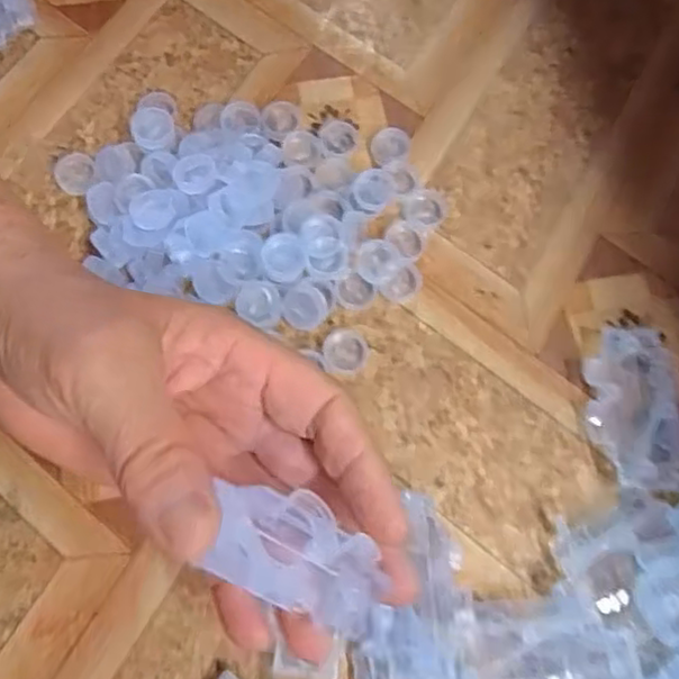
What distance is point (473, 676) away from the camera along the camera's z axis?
308mm

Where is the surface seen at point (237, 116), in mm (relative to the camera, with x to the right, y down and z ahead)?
(-52, -114, 354)

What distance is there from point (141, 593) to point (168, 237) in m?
0.146

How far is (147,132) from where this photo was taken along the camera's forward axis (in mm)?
343

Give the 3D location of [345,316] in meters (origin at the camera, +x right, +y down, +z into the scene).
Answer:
(0.002, -0.012, 0.343)

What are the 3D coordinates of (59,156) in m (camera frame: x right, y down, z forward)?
(-0.142, -0.092, 0.349)

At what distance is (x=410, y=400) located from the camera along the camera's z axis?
1.111 ft

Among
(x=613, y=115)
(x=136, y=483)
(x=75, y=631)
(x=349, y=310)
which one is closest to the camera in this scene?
(x=136, y=483)

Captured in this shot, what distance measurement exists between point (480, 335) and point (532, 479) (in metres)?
0.066

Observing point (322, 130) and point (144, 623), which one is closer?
point (144, 623)

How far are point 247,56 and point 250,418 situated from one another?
0.721ft

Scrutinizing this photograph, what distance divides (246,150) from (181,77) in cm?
7.0

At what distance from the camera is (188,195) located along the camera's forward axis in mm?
331

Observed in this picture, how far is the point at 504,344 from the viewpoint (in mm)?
346

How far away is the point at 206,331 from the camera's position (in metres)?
0.240

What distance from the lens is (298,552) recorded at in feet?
0.807

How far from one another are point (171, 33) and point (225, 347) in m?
0.225

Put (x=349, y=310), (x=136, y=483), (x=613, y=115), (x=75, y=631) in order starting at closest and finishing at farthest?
(x=136, y=483) → (x=75, y=631) → (x=349, y=310) → (x=613, y=115)

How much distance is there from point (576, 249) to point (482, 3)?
0.153 metres

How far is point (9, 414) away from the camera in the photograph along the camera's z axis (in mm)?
257

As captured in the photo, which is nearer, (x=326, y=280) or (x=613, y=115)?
(x=326, y=280)

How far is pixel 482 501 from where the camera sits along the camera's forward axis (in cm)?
33.2

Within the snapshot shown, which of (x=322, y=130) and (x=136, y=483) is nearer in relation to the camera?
(x=136, y=483)
